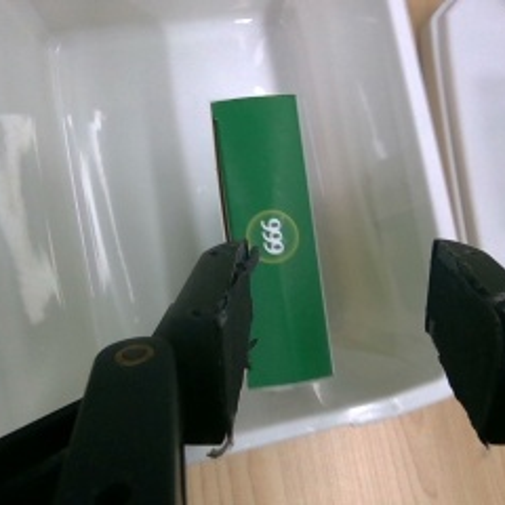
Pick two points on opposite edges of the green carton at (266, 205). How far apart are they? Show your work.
True size ~ 9.0 cm
Edges: (252, 99), (291, 382)
Apparent size = sqrt((291 - 252)**2 + (382 - 99)**2) = 286 px
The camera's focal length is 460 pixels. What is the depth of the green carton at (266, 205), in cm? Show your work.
Depth = focal length * true size / apparent size = 460 * 9.0 / 286 = 14.5 cm
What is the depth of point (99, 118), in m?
0.274
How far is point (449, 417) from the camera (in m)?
0.298
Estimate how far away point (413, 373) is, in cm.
17.8
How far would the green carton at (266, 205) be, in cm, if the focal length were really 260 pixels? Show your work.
Depth = focal length * true size / apparent size = 260 * 9.0 / 286 = 8.2 cm
